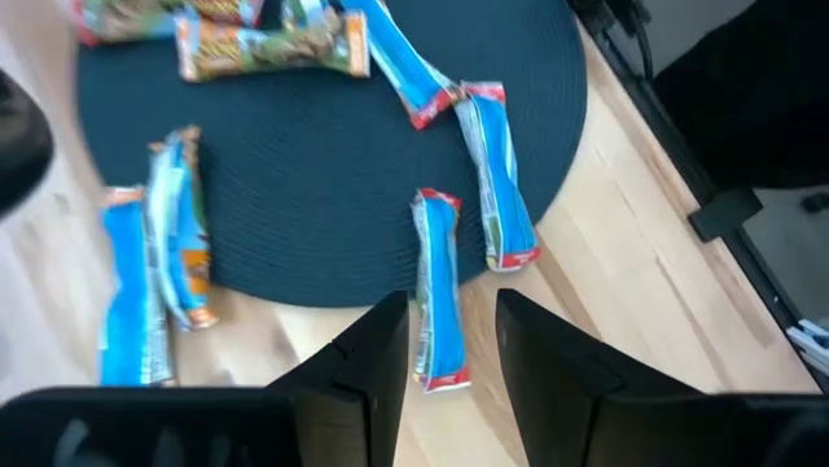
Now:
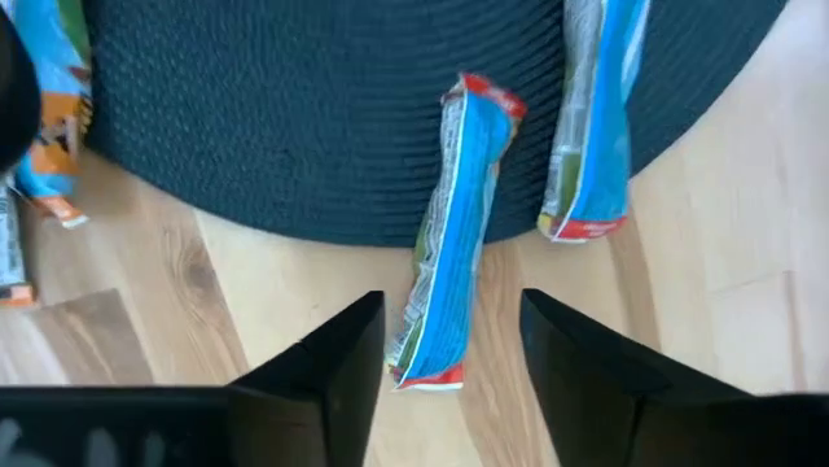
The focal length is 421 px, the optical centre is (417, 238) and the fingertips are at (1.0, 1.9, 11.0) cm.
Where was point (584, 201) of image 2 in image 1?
[508, 241]
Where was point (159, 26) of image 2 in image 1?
[242, 204]
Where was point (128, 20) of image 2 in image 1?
[225, 205]
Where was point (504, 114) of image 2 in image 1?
[449, 206]
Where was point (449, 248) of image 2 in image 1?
[436, 289]
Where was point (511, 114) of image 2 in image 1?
[452, 205]
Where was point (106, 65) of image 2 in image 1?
[214, 232]
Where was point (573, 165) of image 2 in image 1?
[494, 222]
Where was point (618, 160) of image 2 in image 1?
[520, 214]
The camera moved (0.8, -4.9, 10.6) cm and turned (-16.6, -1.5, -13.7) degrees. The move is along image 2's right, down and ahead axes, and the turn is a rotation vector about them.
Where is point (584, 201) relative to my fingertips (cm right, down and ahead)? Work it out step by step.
Match in image 1: (508, 241)
Lens distortion: small
With the camera's turn undone = (508, 241) rotated by (16.6, 1.5, 13.7) degrees = (534, 141)
Shift in y = 141 - 201 = -60 px
Pixels from centre = 141 - 238 = -97 px
Depth = (focal length * move down - pixels from centre * move ahead) / shift = (421 * (-4.9) - (-97) * 10.6) / (-60) = (-2062.9 - (-1028.2)) / (-60) = -1034.7 / (-60) = 17.2 cm
Right of the camera = (x - centre x) * depth / focal length = (584 - 417) * 17.2 / 421 = 6.8 cm
Down from the camera = (y - centre y) * depth / focal length = (201 - 238) * 17.2 / 421 = -1.5 cm
Offset = (right, down, depth) - fingertips = (6.8, -1.5, 17.2) - (1.0, 1.9, 11.0) = (5.8, -3.4, 6.2) cm
Between the fingers? no
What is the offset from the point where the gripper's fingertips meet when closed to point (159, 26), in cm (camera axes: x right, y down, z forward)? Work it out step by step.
Match in image 1: (242, 204)
Lens distortion: small
With the camera's turn undone = (242, 204) rotated by (16.6, 1.5, 13.7) degrees = (270, 33)
Shift in x = 270 - 159 = 111 px
Pixels from centre = 270 - 417 = -147 px
Depth = (focal length * move right - pixels from centre * move ahead) / shift = (421 * 0.8 - (-147) * 10.6) / 111 = (336.8 - (-1558.2)) / 111 = 1895 / 111 = 17.1 cm
Right of the camera = (x - centre x) * depth / focal length = (159 - 417) * 17.1 / 421 = -10.5 cm
Down from the camera = (y - centre y) * depth / focal length = (26 - 238) * 17.1 / 421 = -8.6 cm
Offset = (right, down, depth) - fingertips = (-10.5, -8.6, 17.1) - (1.0, 1.9, 11.0) = (-11.5, -10.5, 6.1) cm
Between the fingers? no
